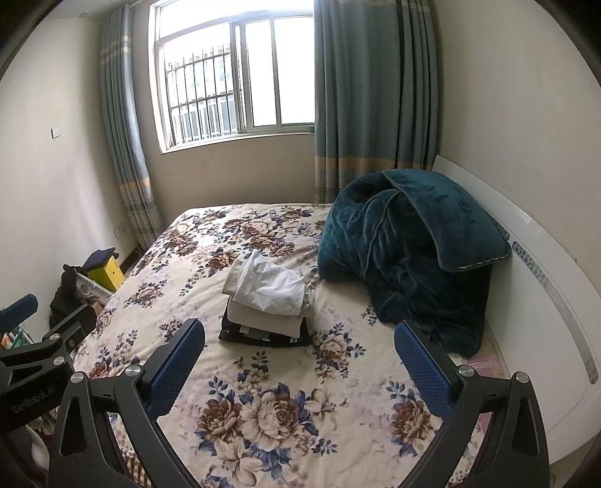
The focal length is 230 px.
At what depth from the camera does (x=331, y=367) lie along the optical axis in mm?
690

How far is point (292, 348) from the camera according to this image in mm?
753

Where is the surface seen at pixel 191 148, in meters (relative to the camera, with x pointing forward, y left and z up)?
(1.657, 0.909, 0.906)

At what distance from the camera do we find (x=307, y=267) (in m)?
1.10

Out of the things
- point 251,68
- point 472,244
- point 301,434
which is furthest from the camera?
point 251,68

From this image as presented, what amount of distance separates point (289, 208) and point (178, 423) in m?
1.44

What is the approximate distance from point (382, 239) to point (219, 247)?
0.87 meters

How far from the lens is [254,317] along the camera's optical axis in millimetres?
705

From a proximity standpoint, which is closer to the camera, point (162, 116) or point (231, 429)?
point (231, 429)

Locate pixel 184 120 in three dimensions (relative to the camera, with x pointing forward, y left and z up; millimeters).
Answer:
(1699, 1067, 1263)

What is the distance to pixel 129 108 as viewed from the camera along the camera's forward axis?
1251 millimetres

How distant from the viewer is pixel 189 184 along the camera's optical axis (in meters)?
1.85

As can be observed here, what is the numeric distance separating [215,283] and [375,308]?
0.71 meters

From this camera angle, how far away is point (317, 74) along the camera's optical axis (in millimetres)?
1234

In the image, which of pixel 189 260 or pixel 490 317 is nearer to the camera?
pixel 490 317

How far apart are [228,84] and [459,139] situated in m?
1.82

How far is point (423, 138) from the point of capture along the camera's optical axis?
1.30m
